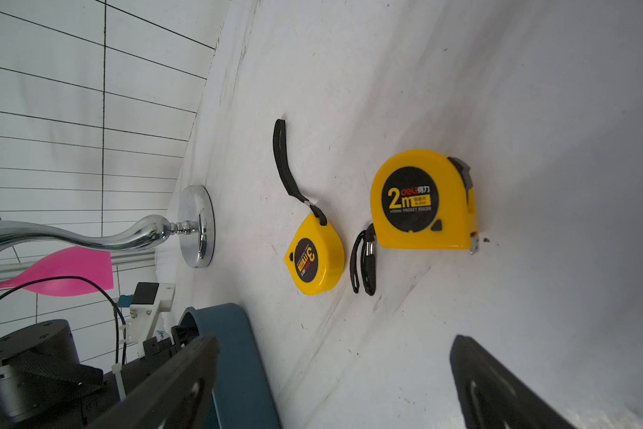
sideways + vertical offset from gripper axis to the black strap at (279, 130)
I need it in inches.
The lateral and vertical move bringing the gripper in line with the black strap at (279, 130) is 2.4 inches left and 1.6 inches up.
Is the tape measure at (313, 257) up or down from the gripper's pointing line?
To aim directly at the tape measure at (313, 257), the end effector must shift, in its own frame, down.
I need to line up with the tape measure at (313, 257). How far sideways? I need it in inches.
The lateral shift required before the jaws line up with the tape measure at (313, 257) is 0.7 inches left.
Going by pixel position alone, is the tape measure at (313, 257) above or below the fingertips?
In the picture, the tape measure at (313, 257) is above the fingertips.
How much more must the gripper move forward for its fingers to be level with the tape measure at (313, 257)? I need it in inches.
The approach-axis offset between the TCP and the tape measure at (313, 257) is 4.0 inches.
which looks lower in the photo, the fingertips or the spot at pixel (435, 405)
In the photo, the spot at pixel (435, 405) appears lower than the fingertips.
